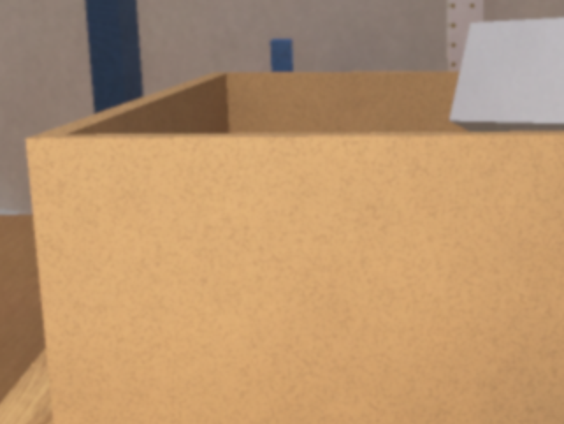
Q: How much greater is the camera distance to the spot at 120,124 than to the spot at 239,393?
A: The spot at 120,124 is farther by 7.8 centimeters.
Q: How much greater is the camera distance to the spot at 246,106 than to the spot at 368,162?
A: The spot at 246,106 is farther by 39.7 centimeters.
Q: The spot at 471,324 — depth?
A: I'd estimate 47.1 centimeters.
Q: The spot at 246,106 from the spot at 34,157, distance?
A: Estimated: 38.8 centimeters.
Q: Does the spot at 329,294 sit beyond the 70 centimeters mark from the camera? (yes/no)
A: no
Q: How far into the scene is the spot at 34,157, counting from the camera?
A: Around 48.5 centimeters.
